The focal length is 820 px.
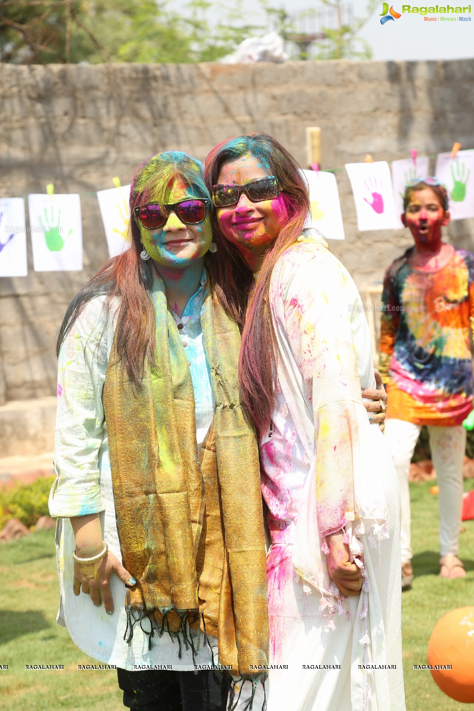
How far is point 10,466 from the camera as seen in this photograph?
6980 millimetres

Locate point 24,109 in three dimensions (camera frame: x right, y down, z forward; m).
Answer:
(-1.93, -2.23, 7.45)

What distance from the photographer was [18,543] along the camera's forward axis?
19.6ft

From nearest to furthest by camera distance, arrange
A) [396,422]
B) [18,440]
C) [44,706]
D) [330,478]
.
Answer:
[330,478] → [44,706] → [396,422] → [18,440]

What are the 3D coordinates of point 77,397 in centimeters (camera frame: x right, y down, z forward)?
(-47, 12, 244)

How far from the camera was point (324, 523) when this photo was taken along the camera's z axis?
2156mm

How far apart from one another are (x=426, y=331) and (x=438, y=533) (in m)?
1.65

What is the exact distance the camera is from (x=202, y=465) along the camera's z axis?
95.0 inches

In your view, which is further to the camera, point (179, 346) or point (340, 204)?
point (340, 204)

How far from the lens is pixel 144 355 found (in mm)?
2412

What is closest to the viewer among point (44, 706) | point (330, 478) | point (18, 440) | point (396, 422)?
point (330, 478)

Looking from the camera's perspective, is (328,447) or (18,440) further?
(18,440)

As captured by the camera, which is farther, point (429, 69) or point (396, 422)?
point (429, 69)

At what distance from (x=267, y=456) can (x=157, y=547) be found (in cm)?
41

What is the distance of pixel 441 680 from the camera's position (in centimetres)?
316

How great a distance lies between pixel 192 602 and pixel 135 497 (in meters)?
0.34

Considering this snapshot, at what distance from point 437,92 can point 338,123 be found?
1.09 metres

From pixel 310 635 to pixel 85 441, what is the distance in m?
0.85

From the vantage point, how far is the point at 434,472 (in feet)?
24.3

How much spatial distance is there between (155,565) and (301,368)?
0.71 meters

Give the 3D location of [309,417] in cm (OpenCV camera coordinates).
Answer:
(20, 17, 229)

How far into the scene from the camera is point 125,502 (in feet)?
7.87

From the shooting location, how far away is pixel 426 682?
3.63m
